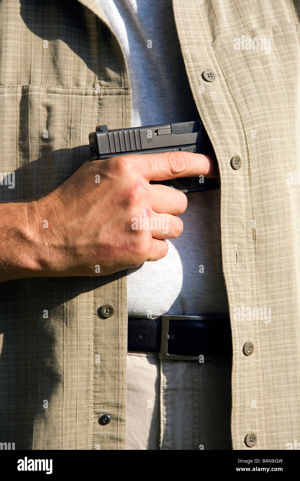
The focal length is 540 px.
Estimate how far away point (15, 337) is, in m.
0.609
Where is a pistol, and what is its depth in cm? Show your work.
Position in the image: (157, 145)
Endpoints: (88, 134), (213, 155)
Apparent size = sqrt((213 - 88)^2 + (155 - 134)^2) = 127 px
Physical size ≈ 14.3 cm
Distance from the camera = focal length * physical size / apparent size = 540 * 14.3 / 127 = 60.8 cm
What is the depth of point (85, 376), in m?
0.587
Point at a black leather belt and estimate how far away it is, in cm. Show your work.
Position in the image: (181, 336)
Endpoints: (128, 335), (230, 337)
Apparent size = sqrt((230 - 128)^2 + (337 - 335)^2) = 102 px
Physical size ≈ 11.5 cm
Distance from the camera = focal length * physical size / apparent size = 540 * 11.5 / 102 = 60.9 cm
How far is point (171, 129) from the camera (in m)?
0.614
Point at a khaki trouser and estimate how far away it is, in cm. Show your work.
Position in the image: (177, 403)
Endpoints: (128, 396), (229, 411)
Apparent size = sqrt((229 - 128)^2 + (411 - 396)^2) = 102 px
Physical size ≈ 11.8 cm
Distance from the camera = focal length * physical size / apparent size = 540 * 11.8 / 102 = 62.5 cm
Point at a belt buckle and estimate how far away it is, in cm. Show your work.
Position in the image: (167, 336)
Endpoints: (168, 360), (178, 315)
Apparent size = sqrt((178 - 168)^2 + (360 - 315)^2) = 46 px
Physical size ≈ 5.1 cm
Distance from the camera = focal length * physical size / apparent size = 540 * 5.1 / 46 = 59.9 cm
